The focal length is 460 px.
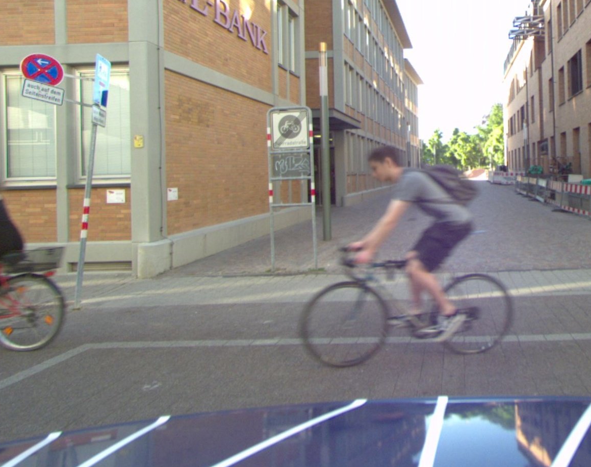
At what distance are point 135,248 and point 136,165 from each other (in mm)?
1307

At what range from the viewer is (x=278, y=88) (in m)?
13.5

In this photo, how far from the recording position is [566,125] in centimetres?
2232

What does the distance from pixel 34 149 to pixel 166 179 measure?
6.56 ft

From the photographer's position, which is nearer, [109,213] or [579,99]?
[109,213]

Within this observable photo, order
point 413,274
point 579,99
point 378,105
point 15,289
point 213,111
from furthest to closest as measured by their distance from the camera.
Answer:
point 378,105 → point 579,99 → point 213,111 → point 15,289 → point 413,274

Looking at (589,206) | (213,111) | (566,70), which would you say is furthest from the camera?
(566,70)

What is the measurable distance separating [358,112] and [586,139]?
1123cm

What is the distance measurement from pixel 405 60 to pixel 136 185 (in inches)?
1539

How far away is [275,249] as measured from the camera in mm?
11092

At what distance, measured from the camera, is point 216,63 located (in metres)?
10.4

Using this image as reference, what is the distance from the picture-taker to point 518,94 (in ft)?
133

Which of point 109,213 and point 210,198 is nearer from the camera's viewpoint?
point 109,213

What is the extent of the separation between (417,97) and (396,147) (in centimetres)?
2388

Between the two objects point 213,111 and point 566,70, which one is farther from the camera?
point 566,70

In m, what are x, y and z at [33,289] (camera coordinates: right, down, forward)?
(-2.14, 0.43, 5.15)

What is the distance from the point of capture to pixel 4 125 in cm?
932

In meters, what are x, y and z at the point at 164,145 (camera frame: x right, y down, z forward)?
(-2.08, -1.57, 9.00)

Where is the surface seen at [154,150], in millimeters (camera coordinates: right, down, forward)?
(-2135, -1403, 8578)

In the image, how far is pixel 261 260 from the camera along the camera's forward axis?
9.85 m

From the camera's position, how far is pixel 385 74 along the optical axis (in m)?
31.1

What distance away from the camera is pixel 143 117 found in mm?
8292

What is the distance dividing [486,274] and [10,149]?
8583 mm
